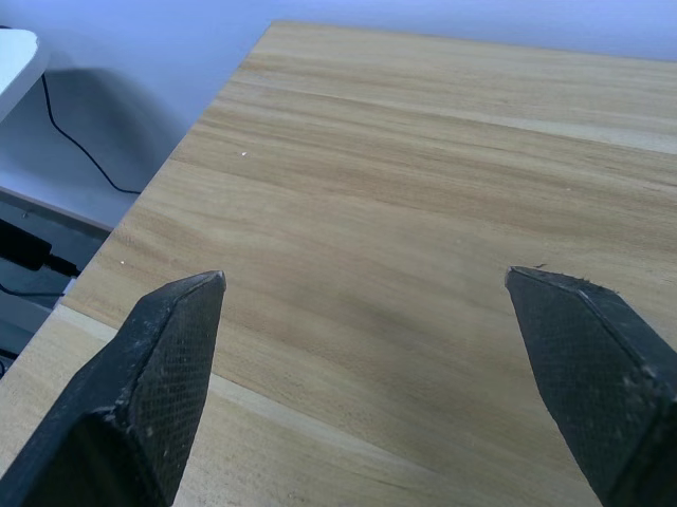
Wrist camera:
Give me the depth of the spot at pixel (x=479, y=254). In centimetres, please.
About 17.4 cm.
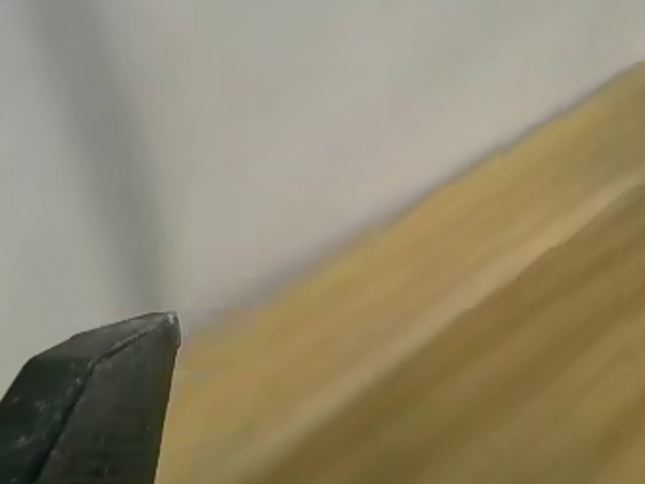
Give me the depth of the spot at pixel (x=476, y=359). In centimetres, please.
About 27.3 cm.
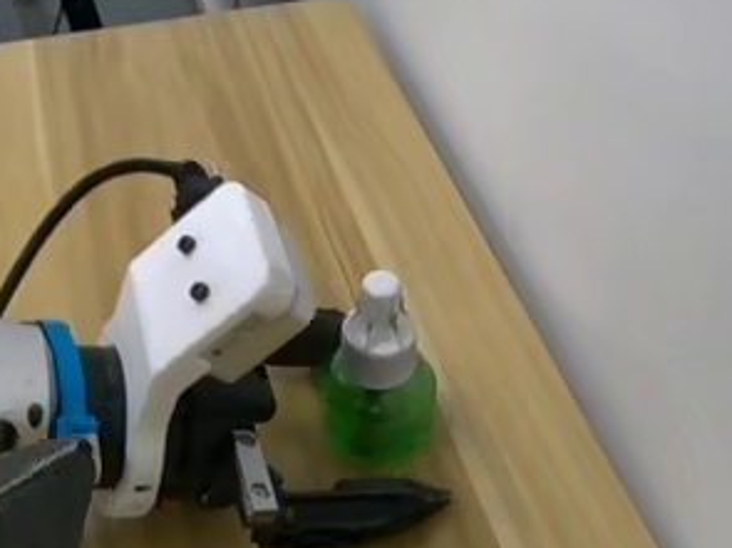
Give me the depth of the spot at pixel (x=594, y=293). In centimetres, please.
About 44.1 cm.
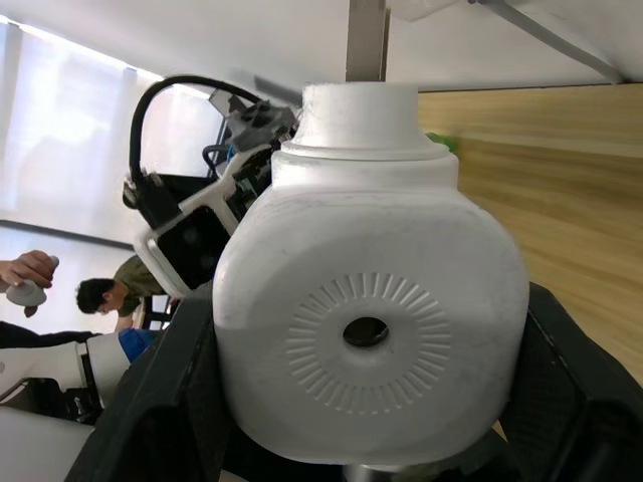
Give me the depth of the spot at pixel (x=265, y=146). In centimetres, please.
About 22.9 cm.
